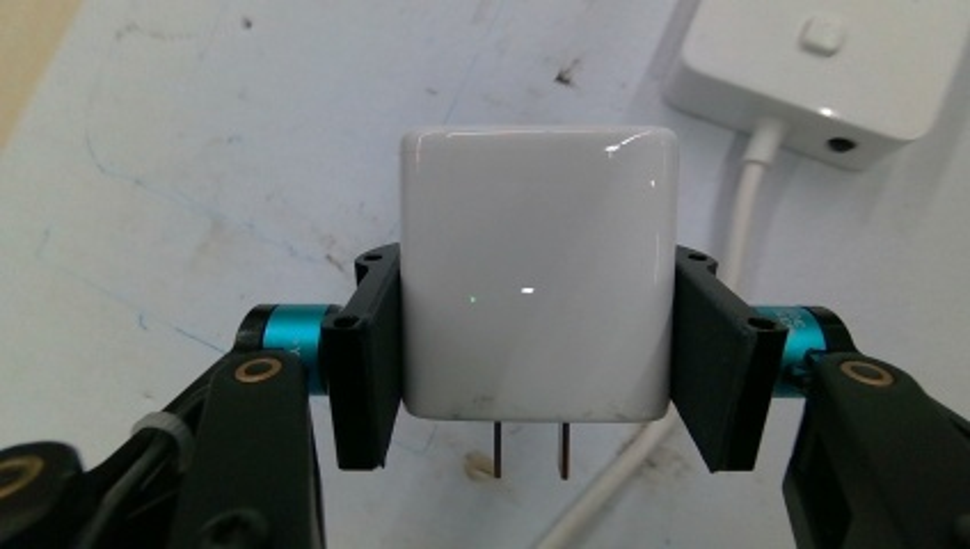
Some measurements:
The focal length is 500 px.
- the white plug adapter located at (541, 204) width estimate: 4.9 centimetres
